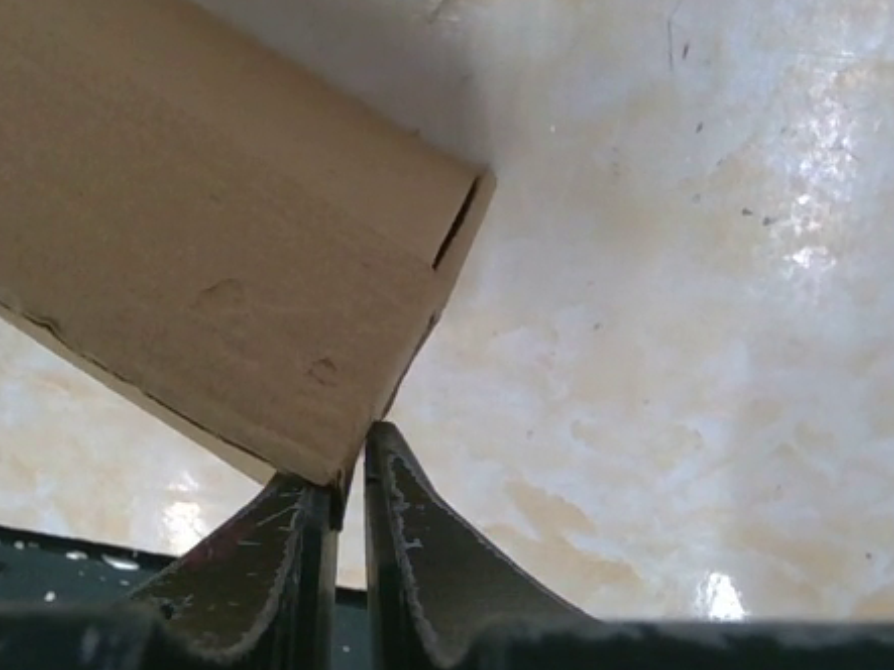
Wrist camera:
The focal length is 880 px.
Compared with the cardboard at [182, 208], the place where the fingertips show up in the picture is lower.
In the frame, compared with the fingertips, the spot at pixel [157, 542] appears lower.
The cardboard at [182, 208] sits 2 inches from the gripper's fingertips.
